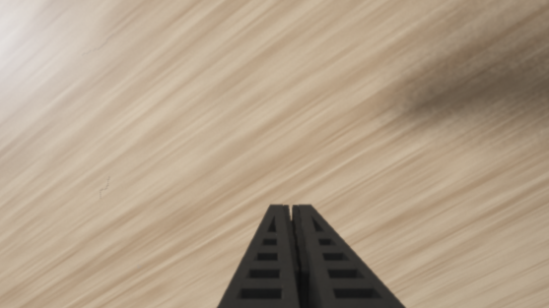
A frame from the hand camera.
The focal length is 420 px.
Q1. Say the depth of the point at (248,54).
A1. 169 millimeters.

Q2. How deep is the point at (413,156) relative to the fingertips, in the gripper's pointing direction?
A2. 67 millimeters.

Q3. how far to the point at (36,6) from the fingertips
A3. 129 millimeters.

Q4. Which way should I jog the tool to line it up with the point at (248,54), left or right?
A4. Left.

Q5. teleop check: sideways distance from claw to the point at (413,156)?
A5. 61 millimeters to the right.

